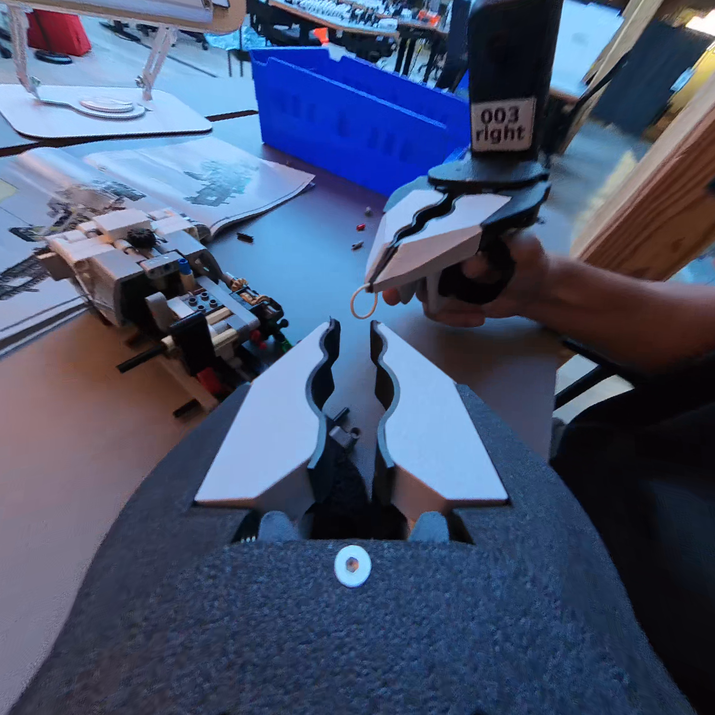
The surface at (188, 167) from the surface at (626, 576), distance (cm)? About 57.2 cm.
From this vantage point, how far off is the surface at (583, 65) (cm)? 279.2 cm or so.
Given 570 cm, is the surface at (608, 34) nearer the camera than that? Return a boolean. true
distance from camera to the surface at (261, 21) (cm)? 243.1 cm or so.
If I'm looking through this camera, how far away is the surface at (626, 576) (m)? Somewhere near 0.210 m.
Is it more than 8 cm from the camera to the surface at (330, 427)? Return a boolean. true
